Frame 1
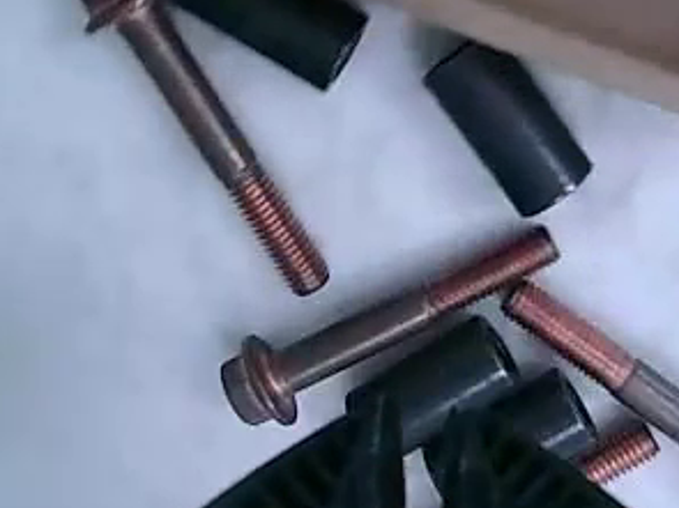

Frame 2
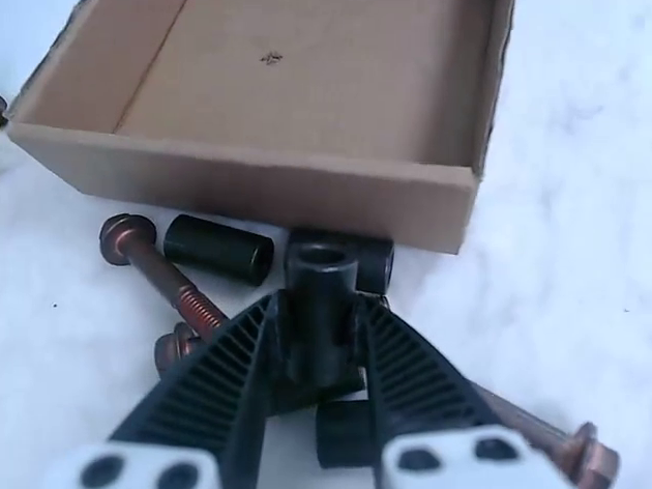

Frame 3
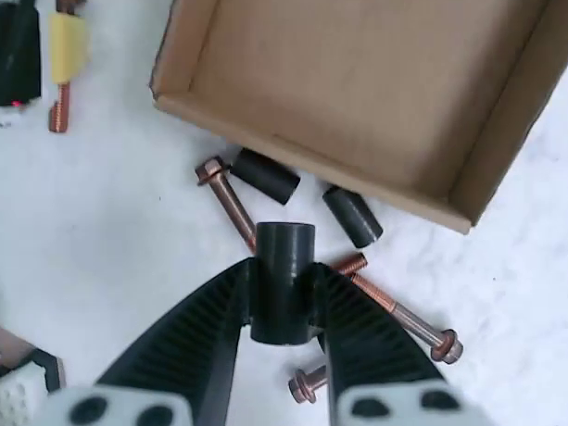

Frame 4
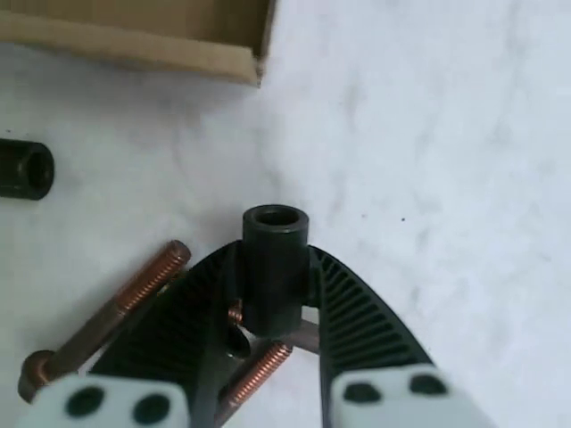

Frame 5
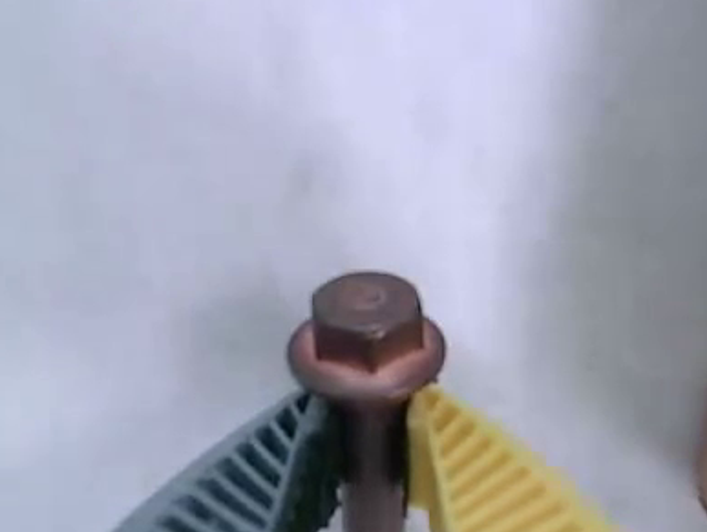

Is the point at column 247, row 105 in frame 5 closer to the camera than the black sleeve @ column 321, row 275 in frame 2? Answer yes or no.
no

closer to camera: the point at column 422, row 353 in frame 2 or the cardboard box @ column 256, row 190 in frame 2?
the point at column 422, row 353 in frame 2

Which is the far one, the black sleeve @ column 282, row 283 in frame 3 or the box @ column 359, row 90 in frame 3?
the box

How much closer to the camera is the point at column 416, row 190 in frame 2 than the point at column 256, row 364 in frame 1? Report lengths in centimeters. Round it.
9cm

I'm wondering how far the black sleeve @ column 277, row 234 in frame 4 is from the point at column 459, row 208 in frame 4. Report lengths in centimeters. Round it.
~6cm

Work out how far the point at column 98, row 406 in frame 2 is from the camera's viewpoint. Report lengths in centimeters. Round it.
~15cm

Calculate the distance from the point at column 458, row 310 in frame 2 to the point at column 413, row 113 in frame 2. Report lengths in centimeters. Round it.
~8cm

